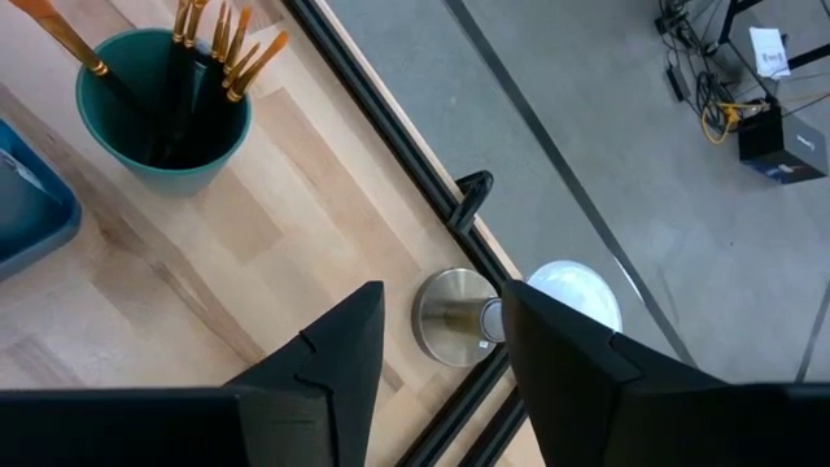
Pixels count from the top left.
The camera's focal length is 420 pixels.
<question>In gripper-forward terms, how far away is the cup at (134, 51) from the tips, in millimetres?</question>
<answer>164</answer>
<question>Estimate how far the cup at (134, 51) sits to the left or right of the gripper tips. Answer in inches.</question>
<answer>6.7 to the left</answer>
